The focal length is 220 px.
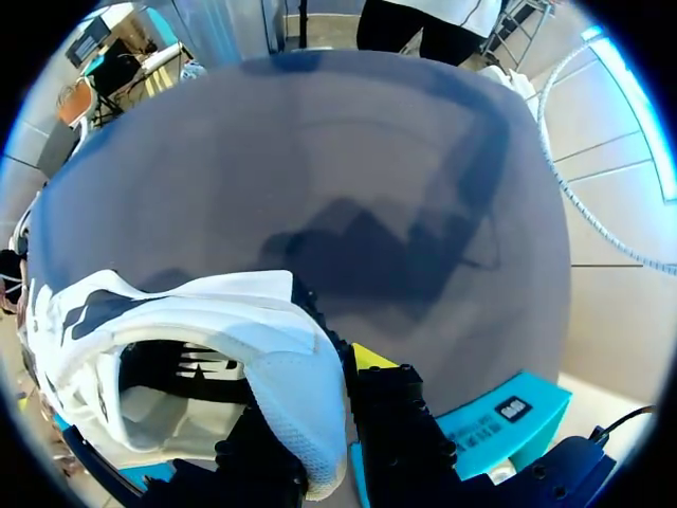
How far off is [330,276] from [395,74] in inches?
13.76

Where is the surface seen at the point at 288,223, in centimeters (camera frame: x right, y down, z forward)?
(-5.6, -4.1, 25.2)

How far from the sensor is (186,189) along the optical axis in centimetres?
23.8

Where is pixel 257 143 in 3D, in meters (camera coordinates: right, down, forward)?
(-0.102, -0.150, 0.250)

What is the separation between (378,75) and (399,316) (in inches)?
14.63

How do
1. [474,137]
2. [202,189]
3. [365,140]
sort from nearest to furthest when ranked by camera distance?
1. [202,189]
2. [365,140]
3. [474,137]

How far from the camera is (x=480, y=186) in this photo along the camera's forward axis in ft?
0.930

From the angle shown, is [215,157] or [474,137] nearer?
[215,157]

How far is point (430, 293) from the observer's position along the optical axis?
26.9cm

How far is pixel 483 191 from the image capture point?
0.284m

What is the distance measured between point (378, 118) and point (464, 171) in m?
0.152

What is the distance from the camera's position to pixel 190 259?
23.8 cm

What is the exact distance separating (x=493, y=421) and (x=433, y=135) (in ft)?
1.461

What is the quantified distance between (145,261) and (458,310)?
445mm

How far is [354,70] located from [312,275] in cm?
33.0

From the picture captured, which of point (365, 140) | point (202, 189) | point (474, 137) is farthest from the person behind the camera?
point (474, 137)

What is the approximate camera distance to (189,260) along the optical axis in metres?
0.238

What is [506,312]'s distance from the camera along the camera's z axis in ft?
0.934

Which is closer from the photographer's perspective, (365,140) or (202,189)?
(202,189)

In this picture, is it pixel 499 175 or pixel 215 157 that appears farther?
pixel 499 175

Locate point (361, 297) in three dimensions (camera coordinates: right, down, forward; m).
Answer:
(0.029, 0.045, 0.259)

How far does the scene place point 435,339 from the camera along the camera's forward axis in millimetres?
269

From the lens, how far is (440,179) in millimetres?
275
